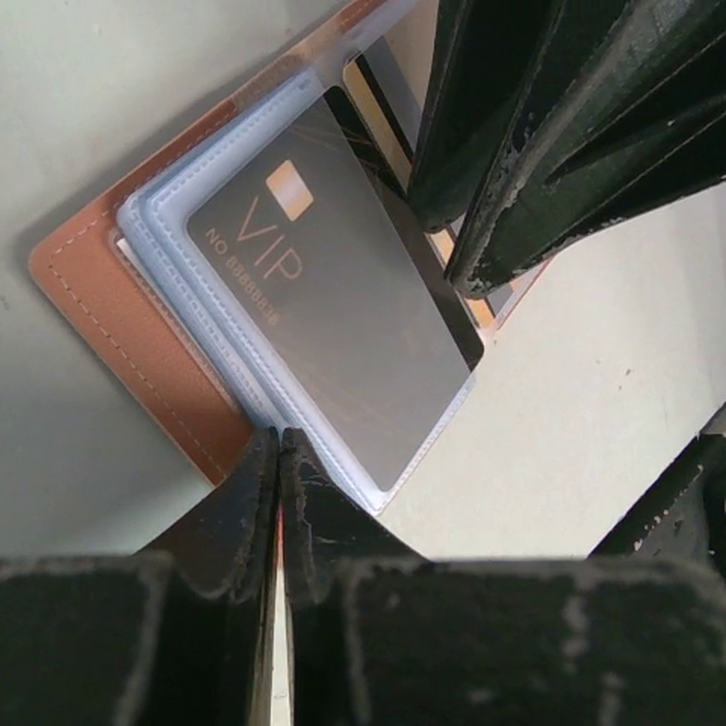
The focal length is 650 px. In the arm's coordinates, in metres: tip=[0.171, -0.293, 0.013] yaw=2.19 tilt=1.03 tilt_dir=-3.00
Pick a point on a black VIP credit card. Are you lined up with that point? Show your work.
Black VIP credit card: at (307, 230)
Where the gripper would land, going straight down: (259, 439)
Gap right in the image: about 0.003 m
Gap up in the image: about 0.048 m
Image right, in the arm's axes = (cos(yaw), sin(yaw)) = (cos(2.19), sin(2.19)) = (-0.580, 0.814)
Image up, in the arm's axes = (-sin(yaw), cos(yaw)) = (-0.814, -0.580)
Move = gap right * image right + gap up * image up = 0.003 * (-0.580, 0.814) + 0.048 * (-0.814, -0.580) = (-0.041, -0.025) m
Target = tip + move = (0.171, -0.293) + (-0.041, -0.025) = (0.130, -0.318) m
Distance to move = sqrt((-0.041)^2 + (-0.025)^2) = 0.048 m
Lined up (within 0.02 m)? 0.048 >= 0.02, so no
